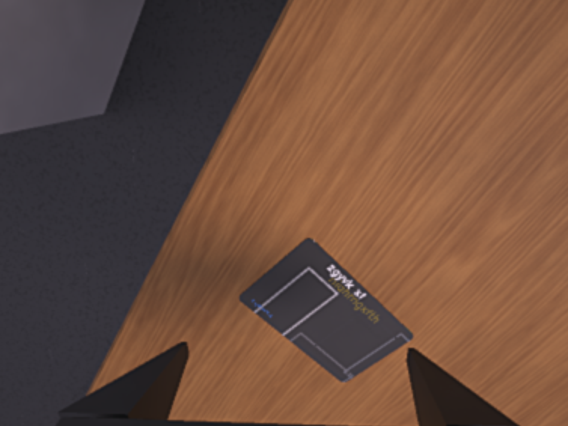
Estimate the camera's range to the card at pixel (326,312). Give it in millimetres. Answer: It's roughly 184 millimetres from the lens.
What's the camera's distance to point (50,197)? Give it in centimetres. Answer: Estimated at 94.0 centimetres.
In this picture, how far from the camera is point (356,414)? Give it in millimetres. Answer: The depth is 213 millimetres.
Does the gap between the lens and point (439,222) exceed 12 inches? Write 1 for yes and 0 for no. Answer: 0
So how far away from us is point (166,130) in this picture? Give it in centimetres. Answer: 84.3 centimetres, roughly.
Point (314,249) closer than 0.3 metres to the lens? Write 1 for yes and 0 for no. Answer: 1
